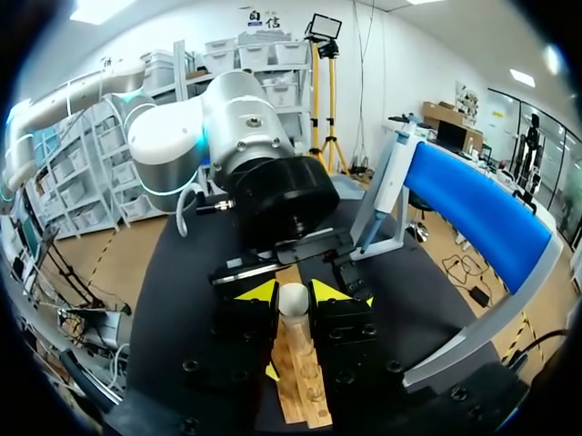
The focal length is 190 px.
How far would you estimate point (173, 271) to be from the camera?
375mm

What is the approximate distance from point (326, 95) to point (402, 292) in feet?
7.498

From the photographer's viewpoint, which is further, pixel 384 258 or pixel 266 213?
pixel 384 258

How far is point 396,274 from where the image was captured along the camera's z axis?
0.347m

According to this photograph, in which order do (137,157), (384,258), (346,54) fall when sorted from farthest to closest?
(346,54) > (384,258) > (137,157)

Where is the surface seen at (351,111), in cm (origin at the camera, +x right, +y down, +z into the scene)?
(74.1, -132.1, 219.4)

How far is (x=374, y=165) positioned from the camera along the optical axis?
2.738m

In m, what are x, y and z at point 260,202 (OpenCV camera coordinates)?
(-0.019, -0.005, 0.105)

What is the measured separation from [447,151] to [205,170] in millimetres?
2393

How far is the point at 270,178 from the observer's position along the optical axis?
106 millimetres

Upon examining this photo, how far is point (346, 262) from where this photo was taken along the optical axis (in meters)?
0.173

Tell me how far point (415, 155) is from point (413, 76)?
10.395 ft

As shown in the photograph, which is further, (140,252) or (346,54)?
(346,54)

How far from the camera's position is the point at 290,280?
0.867 feet

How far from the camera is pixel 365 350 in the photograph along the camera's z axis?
5.9 cm

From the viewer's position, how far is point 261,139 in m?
0.170

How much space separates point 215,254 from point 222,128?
1.088ft
